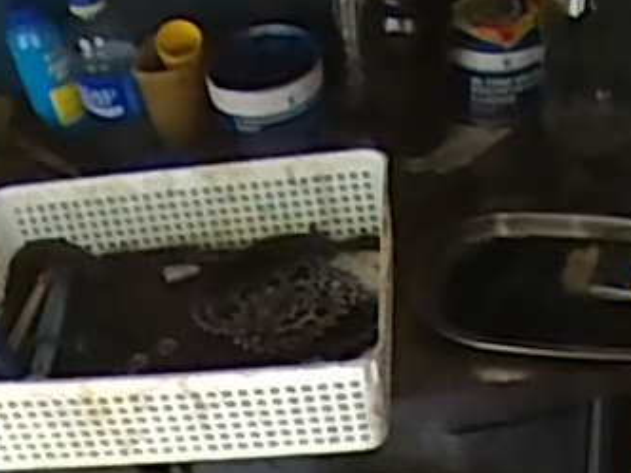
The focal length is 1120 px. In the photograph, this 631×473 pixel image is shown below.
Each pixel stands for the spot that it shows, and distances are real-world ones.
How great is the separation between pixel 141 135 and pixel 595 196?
424 millimetres

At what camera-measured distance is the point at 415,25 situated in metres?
0.915

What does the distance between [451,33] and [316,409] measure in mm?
416

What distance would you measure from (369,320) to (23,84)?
0.447m

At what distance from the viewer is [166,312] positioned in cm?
85.4

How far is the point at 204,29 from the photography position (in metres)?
1.021

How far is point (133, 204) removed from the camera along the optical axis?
0.907m

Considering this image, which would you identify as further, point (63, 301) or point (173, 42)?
point (173, 42)

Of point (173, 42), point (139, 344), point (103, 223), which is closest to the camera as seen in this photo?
point (139, 344)

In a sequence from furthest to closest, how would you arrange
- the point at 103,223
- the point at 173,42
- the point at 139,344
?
the point at 173,42 > the point at 103,223 > the point at 139,344

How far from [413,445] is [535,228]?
0.200m

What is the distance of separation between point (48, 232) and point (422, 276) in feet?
1.017

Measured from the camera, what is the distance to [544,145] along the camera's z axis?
98.0cm

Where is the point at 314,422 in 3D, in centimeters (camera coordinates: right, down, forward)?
(0.0, 11.6, 70.1)

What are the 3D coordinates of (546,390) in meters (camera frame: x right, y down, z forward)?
(0.160, 0.106, 0.771)

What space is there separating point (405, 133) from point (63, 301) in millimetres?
348

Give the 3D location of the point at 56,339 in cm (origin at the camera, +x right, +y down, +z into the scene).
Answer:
(-19.1, 7.6, 83.2)

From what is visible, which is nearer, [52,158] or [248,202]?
[248,202]

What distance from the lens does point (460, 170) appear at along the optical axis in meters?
0.969

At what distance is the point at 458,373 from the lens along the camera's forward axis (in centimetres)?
78.9

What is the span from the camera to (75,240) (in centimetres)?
92.8

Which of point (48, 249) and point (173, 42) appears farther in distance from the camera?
point (173, 42)

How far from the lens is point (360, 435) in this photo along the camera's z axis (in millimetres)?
709
